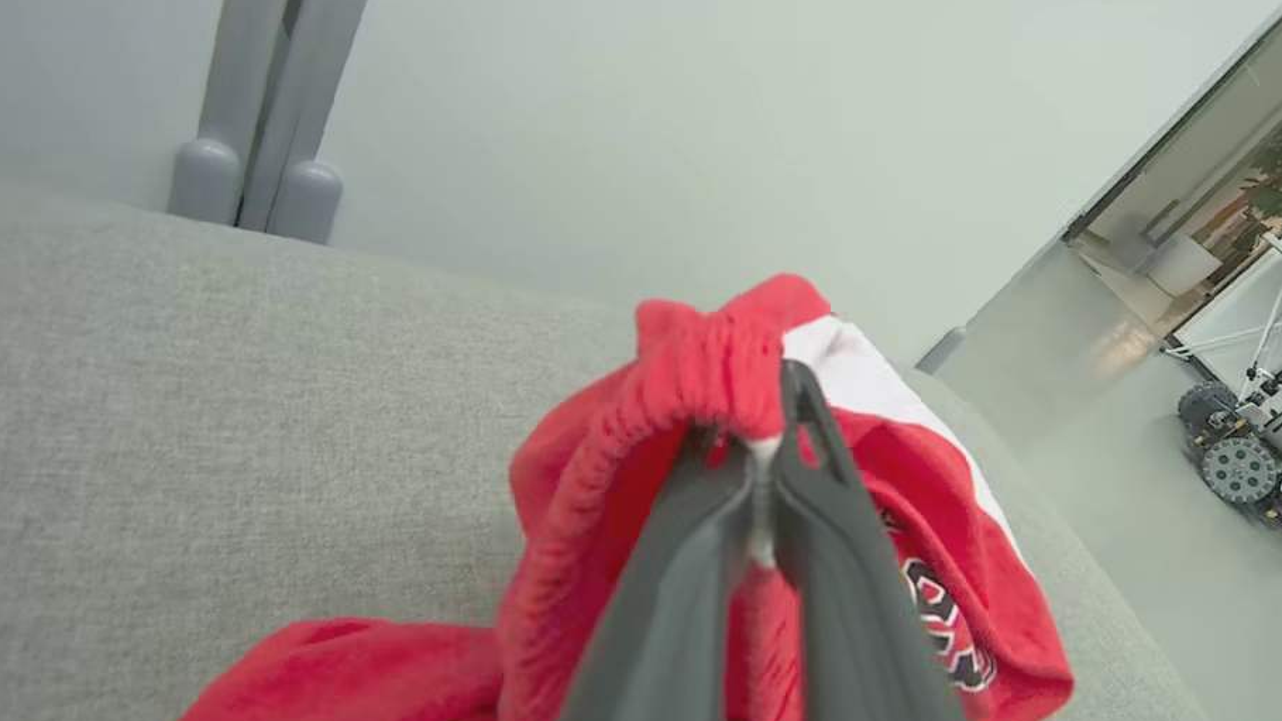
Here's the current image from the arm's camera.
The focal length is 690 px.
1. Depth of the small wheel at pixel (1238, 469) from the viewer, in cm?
It's roughly 218.0 centimetres from the lens.
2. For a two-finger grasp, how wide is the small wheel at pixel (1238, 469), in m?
Somewhere near 0.211 metres.
